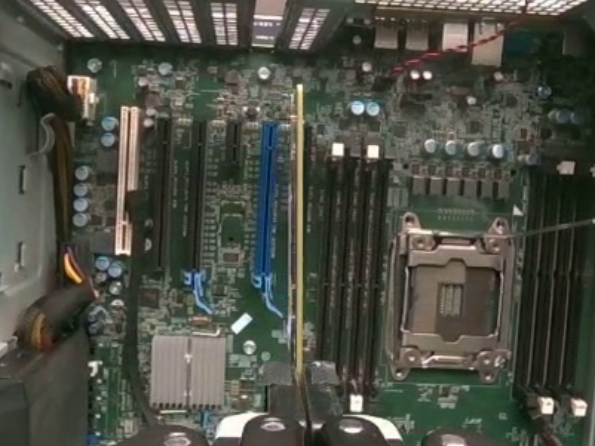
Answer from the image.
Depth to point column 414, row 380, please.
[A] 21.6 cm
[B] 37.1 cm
[B] 37.1 cm
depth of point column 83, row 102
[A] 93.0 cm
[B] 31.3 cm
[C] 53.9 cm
[B] 31.3 cm
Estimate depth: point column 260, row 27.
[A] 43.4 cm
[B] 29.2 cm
[B] 29.2 cm
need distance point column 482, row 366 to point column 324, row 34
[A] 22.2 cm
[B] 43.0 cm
[A] 22.2 cm
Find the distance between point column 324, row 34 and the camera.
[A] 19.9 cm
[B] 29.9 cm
[B] 29.9 cm
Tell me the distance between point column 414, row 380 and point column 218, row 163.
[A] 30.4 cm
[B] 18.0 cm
[B] 18.0 cm
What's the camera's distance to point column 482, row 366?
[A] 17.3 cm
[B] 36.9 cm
[B] 36.9 cm
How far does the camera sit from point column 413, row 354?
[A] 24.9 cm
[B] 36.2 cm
[B] 36.2 cm
